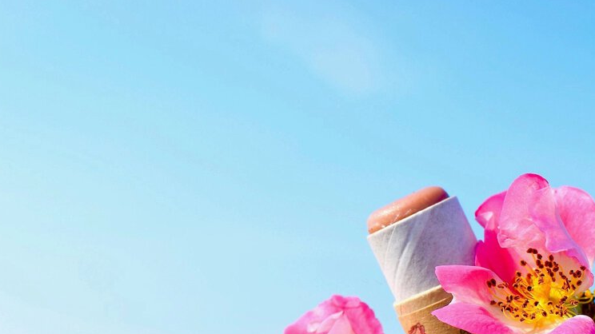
**Question:** If I drew a straight line from the pink flower @ (x=527, y=274) to the white paper wrapper @ (x=423, y=247), how long would it be?
**Answer:** Straight line: 0.021 metres.

**Question:** Find the depth of the white paper wrapper @ (x=423, y=247).
**Answer:** That's 0.235 metres.

**Question:** Please determine how far apart pixel (x=390, y=228) and pixel (x=479, y=291) are.
**Answer:** Somewhere around 0.023 metres.

